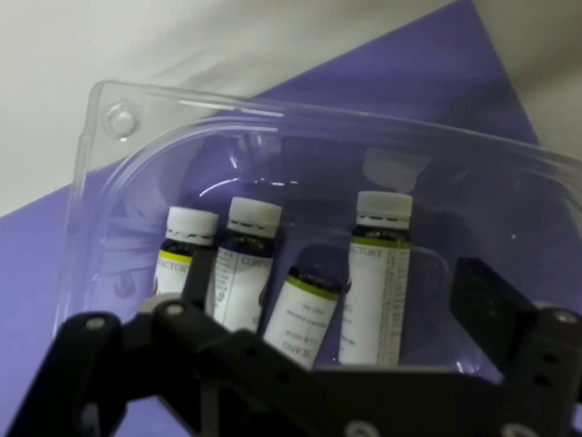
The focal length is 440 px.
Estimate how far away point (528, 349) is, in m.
0.094
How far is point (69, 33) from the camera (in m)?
0.215
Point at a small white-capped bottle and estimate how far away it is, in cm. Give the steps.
Pixel: (377, 291)
Opposite edges: (349, 276), (407, 282)
Apparent size = sqrt((407 - 349)^2 + (282 - 276)^2) = 58 px
Real size: about 2.4 cm
Depth = focal length * real size / apparent size = 440 * 2.4 / 58 = 18.2 cm
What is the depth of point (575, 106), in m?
0.190
